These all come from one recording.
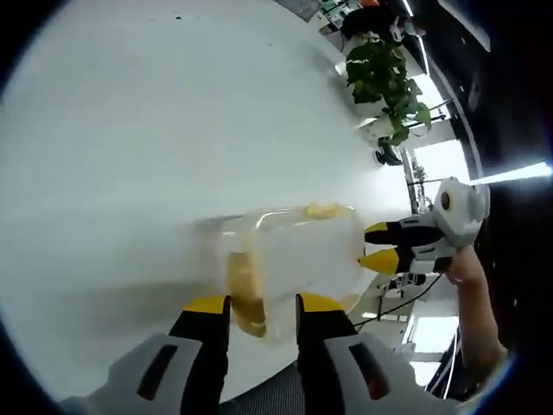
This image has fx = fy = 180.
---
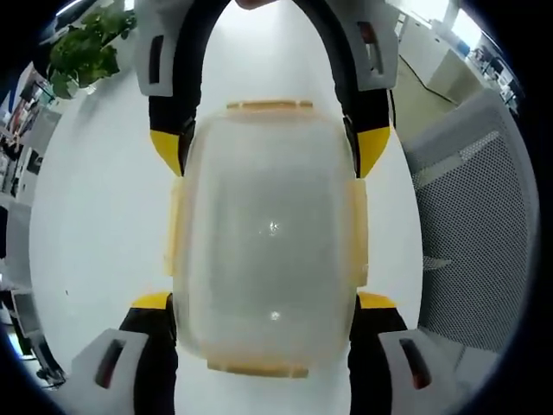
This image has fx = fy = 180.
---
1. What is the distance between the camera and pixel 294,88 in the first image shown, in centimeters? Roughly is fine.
Maybe 30 centimeters.
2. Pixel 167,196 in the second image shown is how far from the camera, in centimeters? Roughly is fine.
Pixel 167,196 in the second image shown sits about 18 centimeters away.
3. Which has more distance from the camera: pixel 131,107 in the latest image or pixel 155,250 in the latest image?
Pixel 131,107 in the latest image, it's more distant.
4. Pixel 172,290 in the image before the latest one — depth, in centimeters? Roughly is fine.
Roughly 13 centimeters from the viewpoint.
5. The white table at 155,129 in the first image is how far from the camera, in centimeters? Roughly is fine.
Depth: 14 centimeters.
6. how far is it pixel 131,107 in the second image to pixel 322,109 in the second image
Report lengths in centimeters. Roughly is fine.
35 centimeters or so.
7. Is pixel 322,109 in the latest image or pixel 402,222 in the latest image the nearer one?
Pretty sure it's pixel 402,222 in the latest image.
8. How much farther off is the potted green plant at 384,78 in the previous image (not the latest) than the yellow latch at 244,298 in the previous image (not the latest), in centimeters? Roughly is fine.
The gap is 24 centimeters.
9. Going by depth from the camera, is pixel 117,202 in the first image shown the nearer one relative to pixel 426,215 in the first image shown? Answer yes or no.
Yes.
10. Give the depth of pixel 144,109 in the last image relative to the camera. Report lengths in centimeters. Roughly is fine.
22 centimeters or so.
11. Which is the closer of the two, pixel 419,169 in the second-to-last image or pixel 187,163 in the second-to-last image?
The closer one is pixel 187,163 in the second-to-last image.
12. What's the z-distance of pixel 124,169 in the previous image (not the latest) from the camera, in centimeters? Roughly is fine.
It's about 12 centimeters away.
